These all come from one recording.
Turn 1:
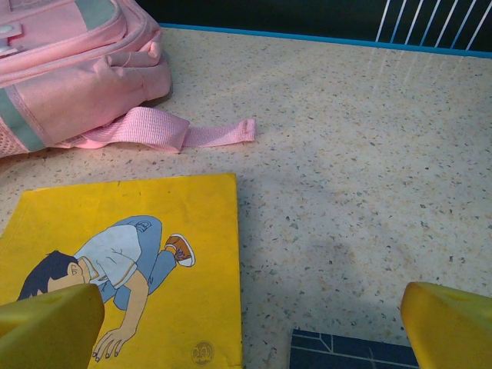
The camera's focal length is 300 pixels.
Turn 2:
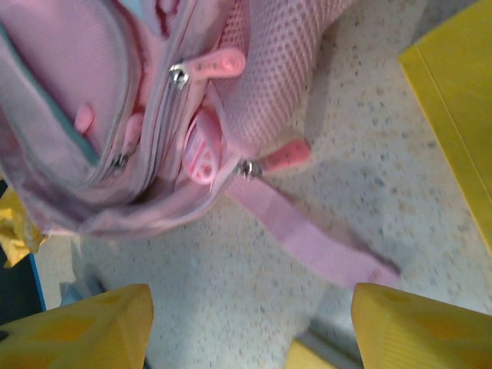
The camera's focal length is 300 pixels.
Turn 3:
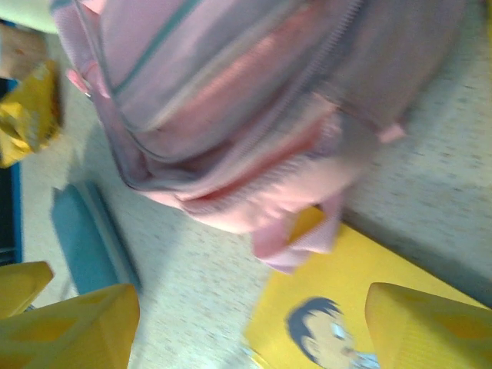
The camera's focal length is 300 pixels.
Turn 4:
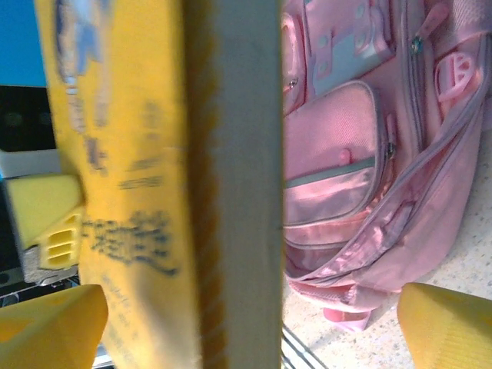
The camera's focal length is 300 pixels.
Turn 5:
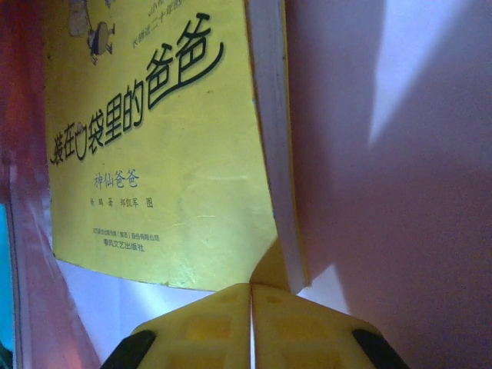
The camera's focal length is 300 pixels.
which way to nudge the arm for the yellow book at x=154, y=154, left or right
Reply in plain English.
From the hand's current position, the yellow book at x=154, y=154 is to the left.
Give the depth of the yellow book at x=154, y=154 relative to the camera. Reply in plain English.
In this image, the depth of the yellow book at x=154, y=154 is roughly 4.7 inches.
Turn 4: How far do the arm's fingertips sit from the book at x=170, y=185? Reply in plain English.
The Euclidean distance from the gripper fingertips to the book at x=170, y=185 is 1.8 inches.
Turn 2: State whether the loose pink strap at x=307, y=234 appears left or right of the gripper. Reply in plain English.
Aligning the TCP with the loose pink strap at x=307, y=234 requires a shift to the right.
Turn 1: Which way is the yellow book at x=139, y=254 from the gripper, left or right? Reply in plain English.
The side of the gripper that the yellow book at x=139, y=254 is on is the left.
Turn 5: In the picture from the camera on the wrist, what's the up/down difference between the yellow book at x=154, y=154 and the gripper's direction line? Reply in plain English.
On the wrist cam picture, the yellow book at x=154, y=154 is away from where the fingers aim, vertically, by 1.2 inches up.
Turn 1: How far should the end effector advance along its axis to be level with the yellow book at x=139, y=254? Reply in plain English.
The forward distance from the fingertips along the gripper's axis to the yellow book at x=139, y=254 is 2.5 inches.
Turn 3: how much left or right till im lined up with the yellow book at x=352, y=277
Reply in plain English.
Taken left-right from the claw, the yellow book at x=352, y=277 is located 2.6 inches right.
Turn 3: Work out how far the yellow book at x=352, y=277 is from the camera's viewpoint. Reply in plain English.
The yellow book at x=352, y=277 has a depth from the camera of 7.7 inches.
